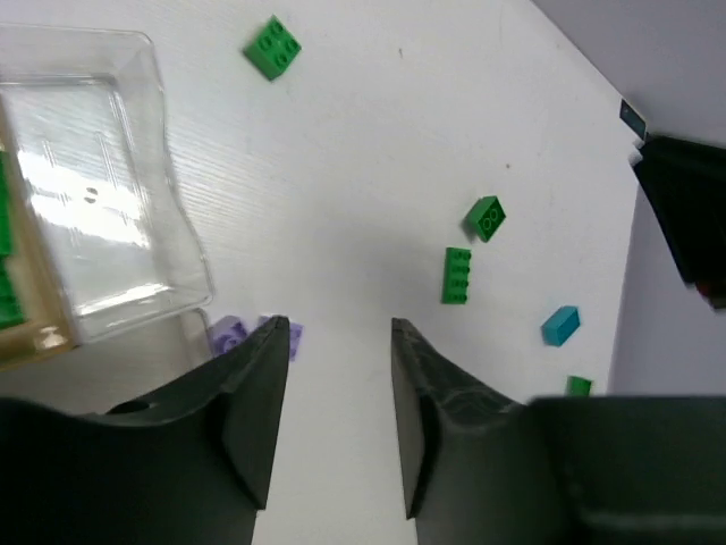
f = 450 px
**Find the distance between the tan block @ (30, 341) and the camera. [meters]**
It's roughly 0.257 meters from the lens.

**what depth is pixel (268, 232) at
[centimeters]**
I'd say 37.1 centimeters.

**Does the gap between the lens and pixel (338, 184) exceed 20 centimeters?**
yes

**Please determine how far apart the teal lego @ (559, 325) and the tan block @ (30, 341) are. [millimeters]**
They're about 602 millimeters apart.

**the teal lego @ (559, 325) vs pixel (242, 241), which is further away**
The teal lego @ (559, 325) sits farther back.

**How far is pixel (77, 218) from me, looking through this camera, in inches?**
Somewhere near 11.4 inches.

